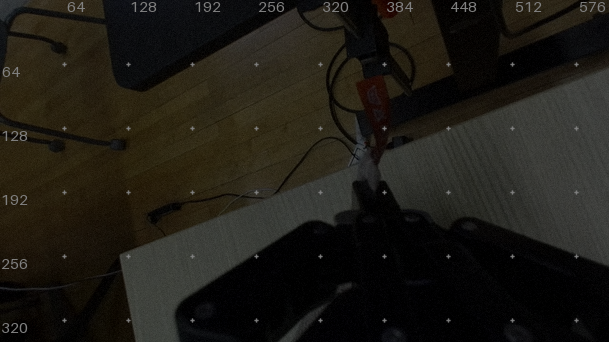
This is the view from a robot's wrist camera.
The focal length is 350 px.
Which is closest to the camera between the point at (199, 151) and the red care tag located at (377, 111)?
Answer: the red care tag located at (377, 111)
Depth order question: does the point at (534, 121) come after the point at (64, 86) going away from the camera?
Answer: no
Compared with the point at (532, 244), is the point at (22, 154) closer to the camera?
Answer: no
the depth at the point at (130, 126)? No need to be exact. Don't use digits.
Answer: five feet
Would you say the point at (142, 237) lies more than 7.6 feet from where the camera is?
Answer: no
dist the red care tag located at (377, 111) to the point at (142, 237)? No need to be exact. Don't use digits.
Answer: five feet
